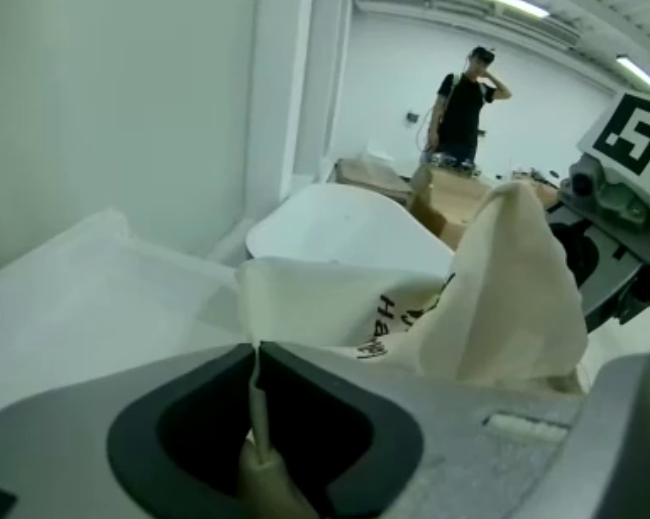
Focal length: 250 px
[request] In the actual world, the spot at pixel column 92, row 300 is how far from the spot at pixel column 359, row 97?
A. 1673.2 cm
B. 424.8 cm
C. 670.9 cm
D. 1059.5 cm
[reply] B
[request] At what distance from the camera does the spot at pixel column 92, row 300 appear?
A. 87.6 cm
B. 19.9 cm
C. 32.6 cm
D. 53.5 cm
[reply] B
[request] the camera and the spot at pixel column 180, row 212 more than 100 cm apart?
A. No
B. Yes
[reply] A
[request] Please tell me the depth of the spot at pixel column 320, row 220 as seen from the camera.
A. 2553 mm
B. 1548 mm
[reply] B
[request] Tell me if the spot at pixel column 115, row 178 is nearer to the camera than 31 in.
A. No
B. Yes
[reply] B
